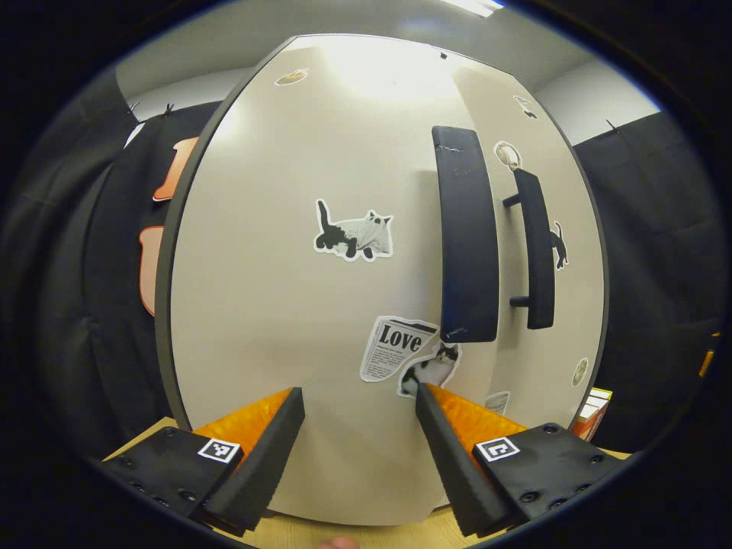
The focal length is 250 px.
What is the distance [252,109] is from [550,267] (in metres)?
0.315

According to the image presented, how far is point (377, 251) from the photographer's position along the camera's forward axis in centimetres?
16.5

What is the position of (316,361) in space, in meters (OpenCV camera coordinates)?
(-0.033, 0.066, 0.152)

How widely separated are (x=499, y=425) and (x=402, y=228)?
0.495 ft

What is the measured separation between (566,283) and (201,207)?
33.8 cm

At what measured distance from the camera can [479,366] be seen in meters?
0.160

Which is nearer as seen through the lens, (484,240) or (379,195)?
(484,240)

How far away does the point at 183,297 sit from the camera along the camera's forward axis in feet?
0.488

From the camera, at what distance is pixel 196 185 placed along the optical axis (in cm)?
16.1

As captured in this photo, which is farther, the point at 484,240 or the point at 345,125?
the point at 345,125

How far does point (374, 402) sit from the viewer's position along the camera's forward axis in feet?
0.496

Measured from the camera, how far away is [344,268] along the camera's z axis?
16.2 cm

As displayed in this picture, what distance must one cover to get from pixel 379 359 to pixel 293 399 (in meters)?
0.065

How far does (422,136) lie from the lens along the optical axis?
0.603 feet

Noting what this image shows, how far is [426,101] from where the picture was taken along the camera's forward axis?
19.5cm

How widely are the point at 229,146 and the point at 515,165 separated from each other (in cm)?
27.9

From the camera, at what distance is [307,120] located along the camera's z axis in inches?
7.03

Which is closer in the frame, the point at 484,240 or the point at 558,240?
the point at 484,240

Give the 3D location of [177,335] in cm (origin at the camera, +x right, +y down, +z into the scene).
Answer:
(-14.8, 5.5, 14.4)

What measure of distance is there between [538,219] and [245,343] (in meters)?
0.233

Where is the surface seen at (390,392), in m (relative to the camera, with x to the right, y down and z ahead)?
(0.018, 0.094, 0.153)
